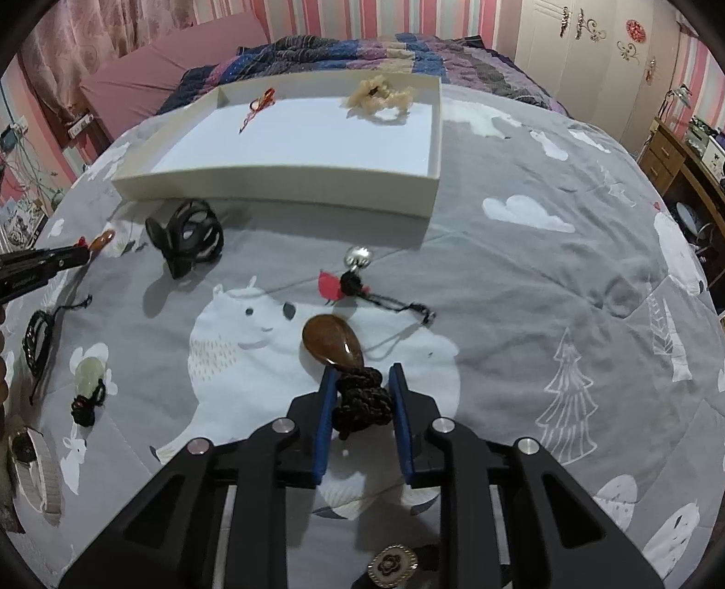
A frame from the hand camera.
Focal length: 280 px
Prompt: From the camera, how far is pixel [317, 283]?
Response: roughly 0.160 meters

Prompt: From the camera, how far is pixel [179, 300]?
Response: roughly 0.157 meters

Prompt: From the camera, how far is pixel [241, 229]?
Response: roughly 0.185 meters

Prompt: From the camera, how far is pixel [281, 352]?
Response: roughly 0.139 meters

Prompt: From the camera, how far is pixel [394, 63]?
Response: roughly 1.045 meters

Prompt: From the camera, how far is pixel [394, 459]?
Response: roughly 0.112 meters

